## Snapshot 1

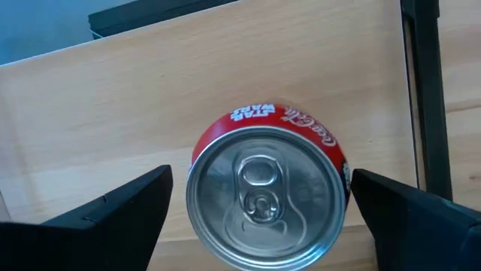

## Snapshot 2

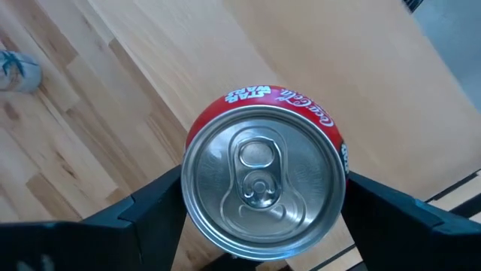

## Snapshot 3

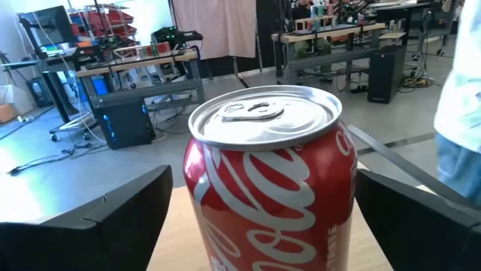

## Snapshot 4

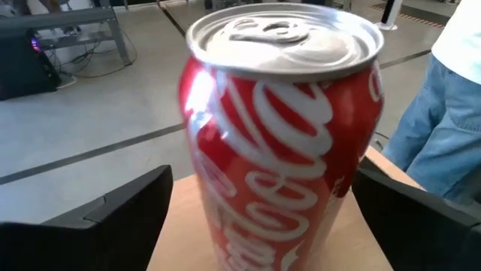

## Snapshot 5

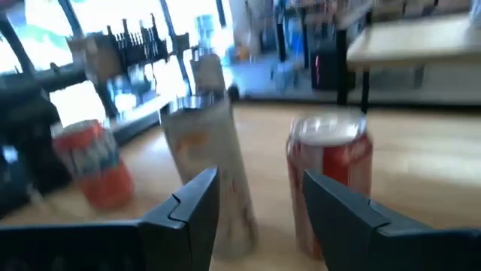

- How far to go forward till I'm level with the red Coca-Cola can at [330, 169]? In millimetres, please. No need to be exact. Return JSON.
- {"answer_mm": 52}
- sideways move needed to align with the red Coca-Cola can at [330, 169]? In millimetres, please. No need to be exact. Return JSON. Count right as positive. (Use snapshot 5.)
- {"right_mm": 48}
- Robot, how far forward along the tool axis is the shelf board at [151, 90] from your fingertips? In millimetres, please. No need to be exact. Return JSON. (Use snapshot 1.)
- {"answer_mm": 113}
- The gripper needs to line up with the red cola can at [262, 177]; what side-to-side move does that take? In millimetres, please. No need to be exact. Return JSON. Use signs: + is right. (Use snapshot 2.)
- {"right_mm": -5}
